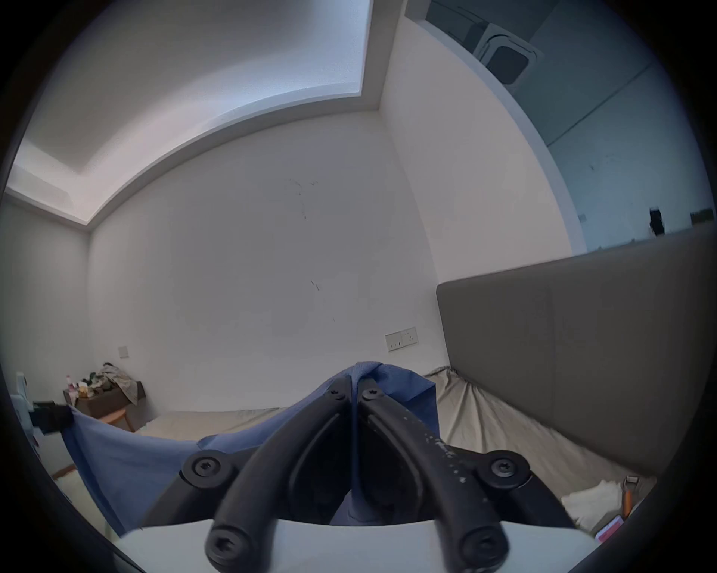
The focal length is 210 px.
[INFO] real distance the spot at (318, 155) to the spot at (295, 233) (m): 0.55
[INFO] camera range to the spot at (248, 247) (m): 1.11
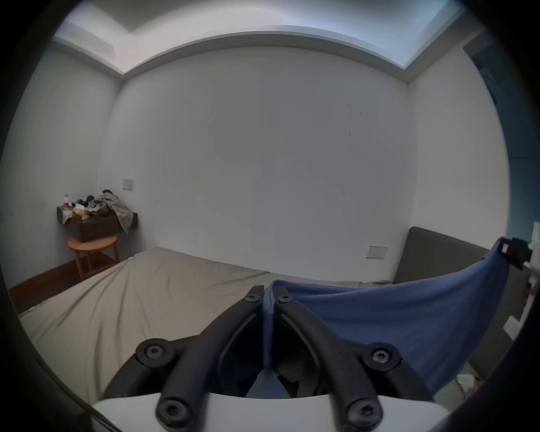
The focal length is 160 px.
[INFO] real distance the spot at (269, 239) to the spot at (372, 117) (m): 1.21
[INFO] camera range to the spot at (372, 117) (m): 0.90
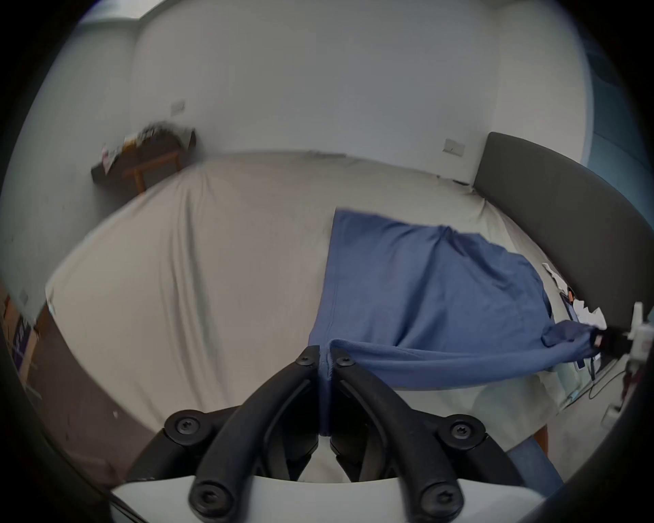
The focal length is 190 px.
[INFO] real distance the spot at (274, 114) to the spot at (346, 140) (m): 0.55
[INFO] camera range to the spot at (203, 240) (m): 0.33
